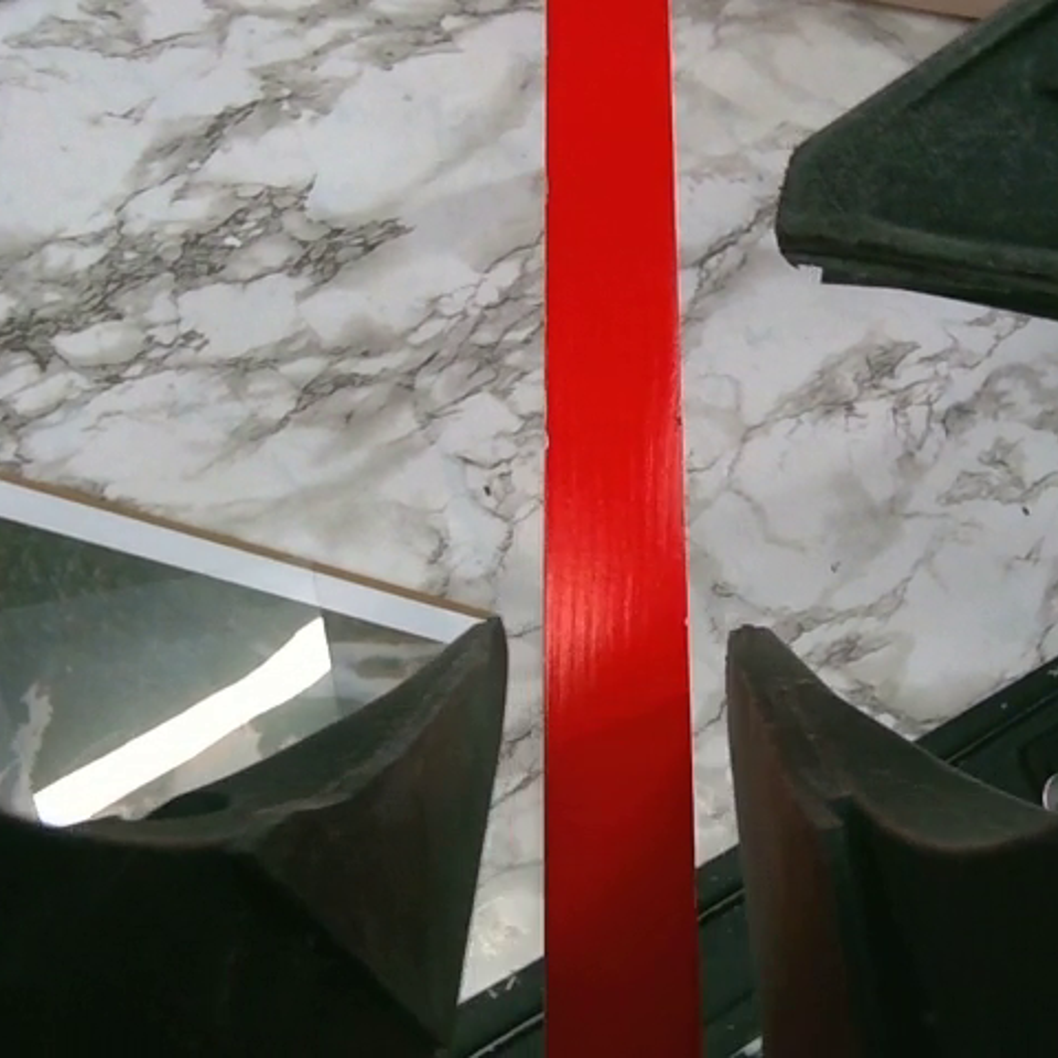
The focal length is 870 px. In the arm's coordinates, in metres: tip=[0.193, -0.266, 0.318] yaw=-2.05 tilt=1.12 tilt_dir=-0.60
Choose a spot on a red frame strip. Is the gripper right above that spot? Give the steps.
Red frame strip: at (622, 915)
Going straight down, the gripper lands at: (623, 648)
Gap right in the picture ≈ -0.003 m
Gap up in the picture ≈ -0.041 m
Picture right, in the arm's axes = (cos(yaw), sin(yaw)) = (cos(-2.05), sin(-2.05)) = (-0.461, -0.887)
Picture up, in the arm's axes = (-sin(yaw), cos(yaw)) = (0.887, -0.461)
Move = gap right × picture right + gap up × picture up = -0.003 × (-0.461, -0.887) + (-0.041) × (0.887, -0.461) = (-0.035, 0.022) m
Goal = tip + move = (0.193, -0.266) + (-0.035, 0.022) = (0.158, -0.244) m
Length of the move = √((-0.035)² + 0.022²) = 0.041 m
Lined up (within 0.02 m)? 0.041 ≥ 0.02, so no
